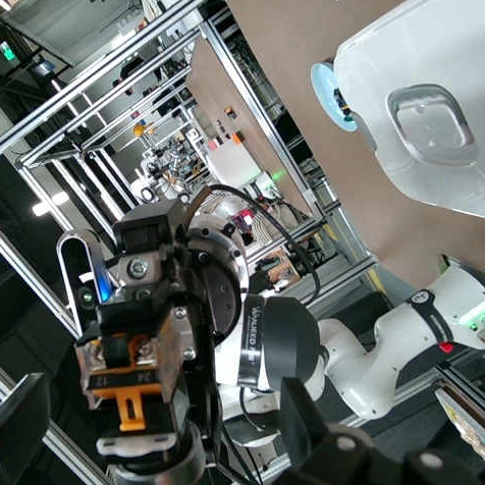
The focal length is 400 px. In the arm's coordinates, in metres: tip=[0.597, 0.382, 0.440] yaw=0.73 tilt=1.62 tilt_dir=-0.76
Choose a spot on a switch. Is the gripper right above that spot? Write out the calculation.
Switch: at (132, 381)
Where the gripper would land: (171, 383)
Gap right in the image ≈ -0.016 m
Gap up in the image ≈ 0.013 m
Image right, in the arm's axes = (cos(yaw), sin(yaw)) = (cos(0.73), sin(0.73)) = (0.745, 0.667)
Image up, in the arm's axes = (-sin(yaw), cos(yaw)) = (-0.667, 0.745)
Move = gap right · image right + gap up · image up = -0.016 · (0.745, 0.667) + 0.013 · (-0.667, 0.745) = (-0.021, -0.001) m
New position = tip + move = (0.597, 0.382) + (-0.021, -0.001) = (0.576, 0.381) m
Length of the move = √((-0.021)² + (-0.001)²) = 0.021 m
Lined up (within 0.02 m)? 0.021 ≥ 0.02, so no
